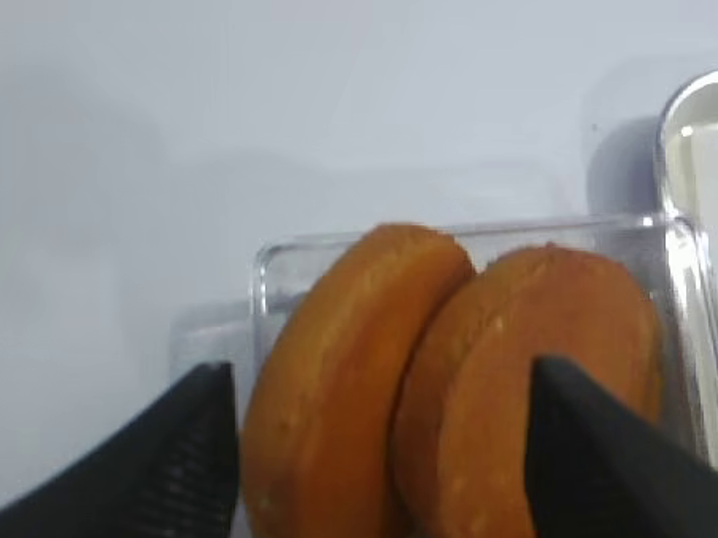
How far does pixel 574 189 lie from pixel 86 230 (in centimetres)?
17.5

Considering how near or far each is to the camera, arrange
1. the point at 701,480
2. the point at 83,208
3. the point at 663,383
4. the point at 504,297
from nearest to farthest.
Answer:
the point at 701,480 → the point at 504,297 → the point at 663,383 → the point at 83,208

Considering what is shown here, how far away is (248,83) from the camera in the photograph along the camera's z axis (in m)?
0.290

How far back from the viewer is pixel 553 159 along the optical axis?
0.937ft

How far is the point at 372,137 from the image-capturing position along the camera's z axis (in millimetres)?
286

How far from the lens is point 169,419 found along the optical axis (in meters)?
0.096

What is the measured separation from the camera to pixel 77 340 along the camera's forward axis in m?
0.265

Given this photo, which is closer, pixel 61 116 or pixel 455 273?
pixel 455 273

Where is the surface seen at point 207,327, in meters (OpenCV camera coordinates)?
(-0.052, 0.020, 0.267)

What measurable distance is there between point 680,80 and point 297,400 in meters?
0.207

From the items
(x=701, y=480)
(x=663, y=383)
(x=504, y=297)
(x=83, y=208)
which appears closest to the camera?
(x=701, y=480)

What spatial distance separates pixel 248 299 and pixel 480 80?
0.392 ft

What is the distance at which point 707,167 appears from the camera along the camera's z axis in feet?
0.931

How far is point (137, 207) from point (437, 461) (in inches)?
5.80

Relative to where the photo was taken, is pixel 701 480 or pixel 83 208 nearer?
pixel 701 480

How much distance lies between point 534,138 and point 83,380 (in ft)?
0.592

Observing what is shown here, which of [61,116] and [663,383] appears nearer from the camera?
[663,383]

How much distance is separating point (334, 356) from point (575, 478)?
88 mm

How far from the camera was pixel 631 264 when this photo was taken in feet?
0.883

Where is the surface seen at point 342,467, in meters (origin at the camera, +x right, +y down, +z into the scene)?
(-0.004, 0.048, 0.190)

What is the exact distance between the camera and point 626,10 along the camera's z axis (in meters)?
0.301

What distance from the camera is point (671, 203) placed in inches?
10.18

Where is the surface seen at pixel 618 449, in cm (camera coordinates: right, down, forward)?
(2.9, 2.1, 8.8)
